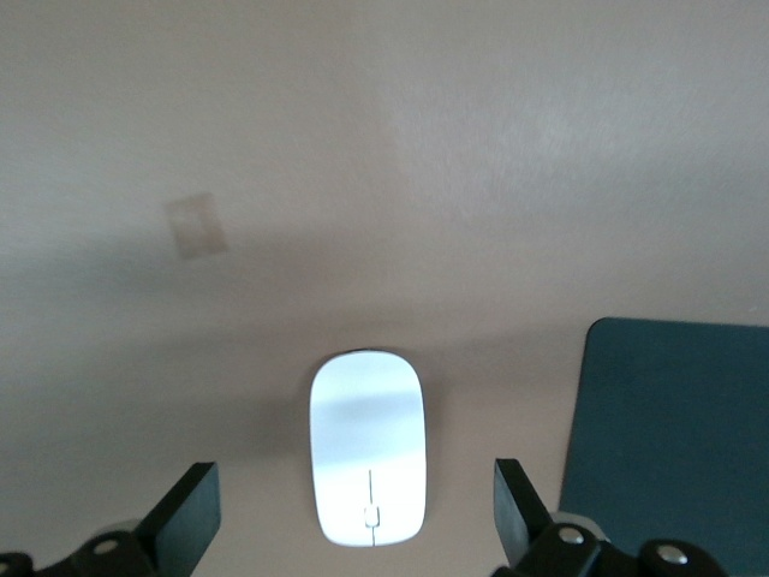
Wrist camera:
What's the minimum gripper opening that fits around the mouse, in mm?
59
